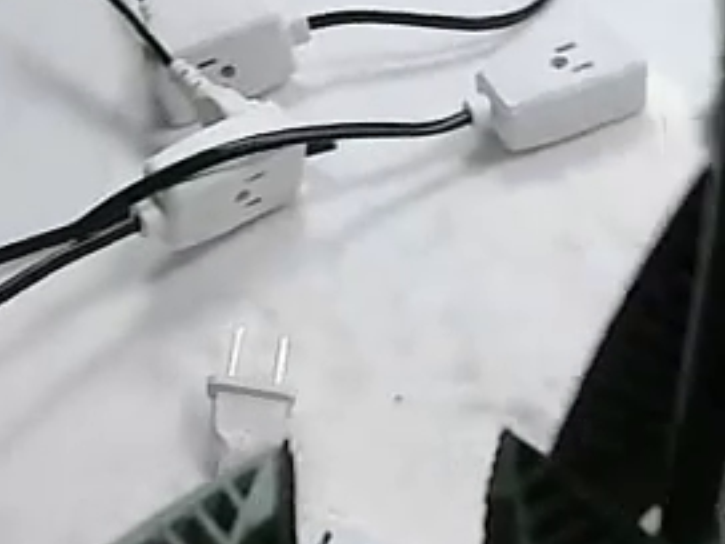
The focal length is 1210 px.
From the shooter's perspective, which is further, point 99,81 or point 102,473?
point 99,81

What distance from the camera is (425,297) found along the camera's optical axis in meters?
0.315

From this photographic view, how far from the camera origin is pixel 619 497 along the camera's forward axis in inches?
4.79

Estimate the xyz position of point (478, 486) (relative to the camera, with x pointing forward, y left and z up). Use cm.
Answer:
(28.0, -2.7, -4.9)

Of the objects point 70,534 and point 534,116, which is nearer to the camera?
point 70,534

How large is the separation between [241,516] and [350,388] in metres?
0.185

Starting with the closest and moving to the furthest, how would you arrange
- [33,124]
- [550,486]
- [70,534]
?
1. [550,486]
2. [70,534]
3. [33,124]

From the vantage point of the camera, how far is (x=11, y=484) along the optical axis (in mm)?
296

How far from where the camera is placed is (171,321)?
0.320 m

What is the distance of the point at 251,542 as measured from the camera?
112mm

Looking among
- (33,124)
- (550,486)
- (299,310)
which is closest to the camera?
(550,486)

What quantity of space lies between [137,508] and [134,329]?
53 millimetres

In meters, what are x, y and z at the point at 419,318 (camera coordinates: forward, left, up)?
(0.311, -0.015, -0.012)

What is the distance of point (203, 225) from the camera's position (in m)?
0.333

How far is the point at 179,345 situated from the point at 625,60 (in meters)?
0.148

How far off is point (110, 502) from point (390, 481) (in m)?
0.067

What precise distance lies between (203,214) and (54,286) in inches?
1.80

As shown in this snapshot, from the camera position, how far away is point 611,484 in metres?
0.122

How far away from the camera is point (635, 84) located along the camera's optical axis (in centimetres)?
34.3

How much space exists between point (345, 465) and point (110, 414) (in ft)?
0.204

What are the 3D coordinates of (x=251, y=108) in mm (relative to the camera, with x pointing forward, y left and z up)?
(353, 32, 48)

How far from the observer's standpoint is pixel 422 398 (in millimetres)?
296

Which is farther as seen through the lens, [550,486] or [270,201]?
[270,201]
